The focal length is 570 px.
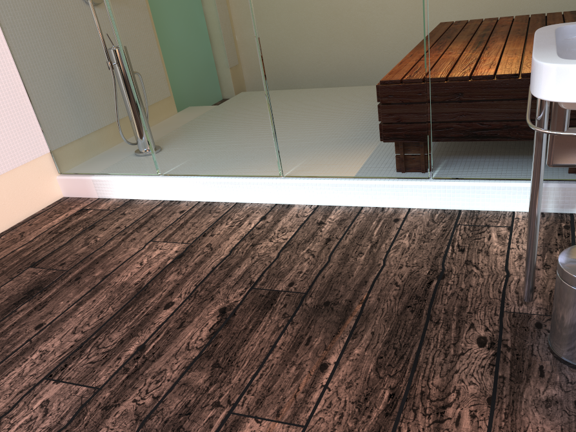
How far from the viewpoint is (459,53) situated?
2.15m

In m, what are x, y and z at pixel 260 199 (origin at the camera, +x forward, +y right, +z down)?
(2.77, -0.13, -0.08)

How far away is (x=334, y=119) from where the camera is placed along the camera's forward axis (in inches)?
96.8

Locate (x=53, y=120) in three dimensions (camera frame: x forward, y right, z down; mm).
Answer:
(3033, -1230, -501)

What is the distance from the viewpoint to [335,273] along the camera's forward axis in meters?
2.07

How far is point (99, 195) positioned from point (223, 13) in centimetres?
128

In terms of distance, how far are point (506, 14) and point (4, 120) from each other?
7.71 feet

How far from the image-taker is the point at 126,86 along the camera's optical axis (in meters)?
2.76

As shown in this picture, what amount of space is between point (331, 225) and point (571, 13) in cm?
117

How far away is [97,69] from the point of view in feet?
9.12

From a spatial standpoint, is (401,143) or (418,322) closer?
(418,322)

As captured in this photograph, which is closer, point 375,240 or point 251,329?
point 251,329

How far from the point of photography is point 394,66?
226 centimetres

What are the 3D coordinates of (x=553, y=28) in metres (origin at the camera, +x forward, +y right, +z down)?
(1.70, 0.78, -0.55)

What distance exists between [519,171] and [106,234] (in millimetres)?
1837

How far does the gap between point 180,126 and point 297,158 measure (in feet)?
1.97

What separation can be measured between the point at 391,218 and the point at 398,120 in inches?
16.1

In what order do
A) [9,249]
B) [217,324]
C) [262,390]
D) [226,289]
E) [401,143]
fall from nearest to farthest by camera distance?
[262,390] → [217,324] → [226,289] → [401,143] → [9,249]

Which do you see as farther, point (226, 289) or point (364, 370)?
point (226, 289)

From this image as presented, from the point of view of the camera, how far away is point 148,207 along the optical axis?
2931 mm

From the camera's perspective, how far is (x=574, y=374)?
1.45 m

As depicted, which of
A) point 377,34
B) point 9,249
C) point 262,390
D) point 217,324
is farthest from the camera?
point 9,249

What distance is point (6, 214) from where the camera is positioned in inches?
114
